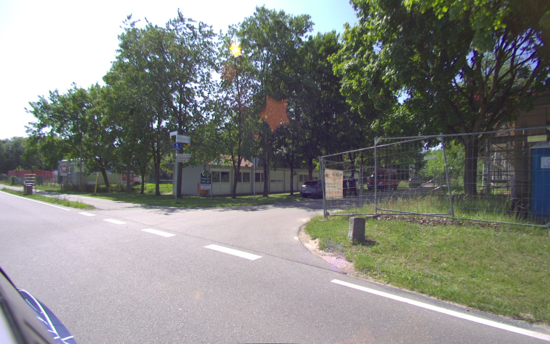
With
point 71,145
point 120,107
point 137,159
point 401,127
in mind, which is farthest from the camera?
point 71,145

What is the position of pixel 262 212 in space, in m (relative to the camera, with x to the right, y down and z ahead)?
(-0.34, 1.73, 12.24)

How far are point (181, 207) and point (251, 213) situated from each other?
4.89 meters

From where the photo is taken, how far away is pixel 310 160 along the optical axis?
93.4 ft

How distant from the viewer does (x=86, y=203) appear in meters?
17.1

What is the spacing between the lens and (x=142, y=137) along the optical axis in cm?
2520

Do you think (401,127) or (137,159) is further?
(137,159)

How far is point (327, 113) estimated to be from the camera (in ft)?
97.8

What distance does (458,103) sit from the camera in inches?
419

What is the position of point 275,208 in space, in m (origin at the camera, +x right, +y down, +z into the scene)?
(0.24, 1.83, 14.36)

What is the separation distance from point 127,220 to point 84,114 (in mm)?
30472

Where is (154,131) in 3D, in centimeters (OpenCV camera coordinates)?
(-1018, -334, 2499)

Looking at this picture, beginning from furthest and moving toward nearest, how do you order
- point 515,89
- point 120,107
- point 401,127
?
point 120,107 > point 401,127 > point 515,89

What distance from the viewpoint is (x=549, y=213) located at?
7732mm

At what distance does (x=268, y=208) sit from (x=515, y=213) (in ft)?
33.0

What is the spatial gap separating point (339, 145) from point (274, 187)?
38.6 ft

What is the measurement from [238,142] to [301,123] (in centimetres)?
603

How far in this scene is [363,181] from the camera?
11704 mm

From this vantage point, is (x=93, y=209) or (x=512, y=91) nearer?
(x=512, y=91)

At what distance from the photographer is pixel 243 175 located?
105ft

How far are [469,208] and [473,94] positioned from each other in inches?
300

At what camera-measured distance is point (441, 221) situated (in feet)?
21.0

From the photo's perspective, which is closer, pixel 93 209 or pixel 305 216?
pixel 305 216
